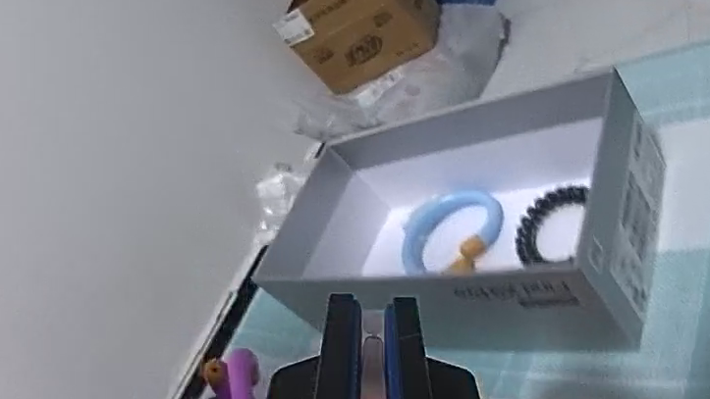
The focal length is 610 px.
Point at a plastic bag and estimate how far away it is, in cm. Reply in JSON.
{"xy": [453, 72], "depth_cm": 115.5}
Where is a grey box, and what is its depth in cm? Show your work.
Position in the image: (523, 146)
Edge pixels: (459, 108), (459, 346)
Apparent span = 346 - 108 = 238 px
True span ≈ 11.3 cm
Depth = focal length · true span / apparent span = 610 · 11.3 / 238 = 29.0 cm
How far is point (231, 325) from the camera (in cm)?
111.8
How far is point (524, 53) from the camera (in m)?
1.200
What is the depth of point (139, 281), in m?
1.035
